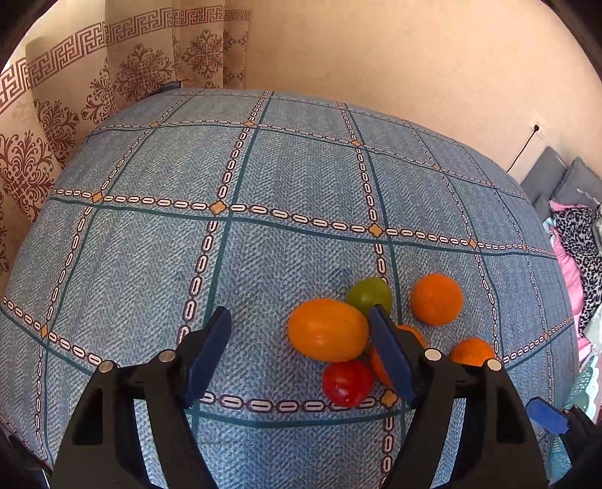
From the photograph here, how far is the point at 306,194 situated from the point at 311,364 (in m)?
0.132

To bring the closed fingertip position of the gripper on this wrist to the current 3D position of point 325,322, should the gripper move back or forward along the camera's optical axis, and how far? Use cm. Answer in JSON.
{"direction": "back", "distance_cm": 2.3}

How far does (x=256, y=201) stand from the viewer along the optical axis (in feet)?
0.570

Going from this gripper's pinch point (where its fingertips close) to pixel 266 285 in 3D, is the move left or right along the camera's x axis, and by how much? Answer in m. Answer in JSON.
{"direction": "left", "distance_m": 0.020}

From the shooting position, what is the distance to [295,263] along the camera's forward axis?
0.155m

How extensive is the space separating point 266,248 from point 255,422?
0.111m

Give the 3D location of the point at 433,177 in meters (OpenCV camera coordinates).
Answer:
(0.172, -0.091, 0.250)

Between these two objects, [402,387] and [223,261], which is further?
[223,261]

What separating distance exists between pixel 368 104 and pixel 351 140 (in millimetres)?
795

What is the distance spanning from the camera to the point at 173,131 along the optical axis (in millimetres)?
213

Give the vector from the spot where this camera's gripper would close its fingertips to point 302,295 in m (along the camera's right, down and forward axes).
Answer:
(0.003, -0.005, 0.014)

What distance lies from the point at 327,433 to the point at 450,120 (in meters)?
1.215

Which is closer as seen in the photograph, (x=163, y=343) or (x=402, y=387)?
(x=402, y=387)

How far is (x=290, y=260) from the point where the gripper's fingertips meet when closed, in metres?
0.037

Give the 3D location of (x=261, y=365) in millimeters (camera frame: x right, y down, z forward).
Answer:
(-21, 64, 115)

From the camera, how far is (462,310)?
15.7cm

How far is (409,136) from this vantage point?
31.2cm

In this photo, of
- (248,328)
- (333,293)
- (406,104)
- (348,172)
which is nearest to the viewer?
(248,328)

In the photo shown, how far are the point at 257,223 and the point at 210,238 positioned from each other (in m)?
0.036

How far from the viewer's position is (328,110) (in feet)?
1.015

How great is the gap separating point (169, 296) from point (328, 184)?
159 mm

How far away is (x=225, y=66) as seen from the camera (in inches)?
26.12

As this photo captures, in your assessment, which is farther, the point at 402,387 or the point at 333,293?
the point at 333,293

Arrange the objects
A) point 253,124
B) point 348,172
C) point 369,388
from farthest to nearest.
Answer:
point 253,124 → point 348,172 → point 369,388

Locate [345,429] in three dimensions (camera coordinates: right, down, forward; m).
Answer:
(0.027, 0.106, 0.103)

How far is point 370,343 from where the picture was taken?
11.7cm

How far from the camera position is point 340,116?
0.990ft
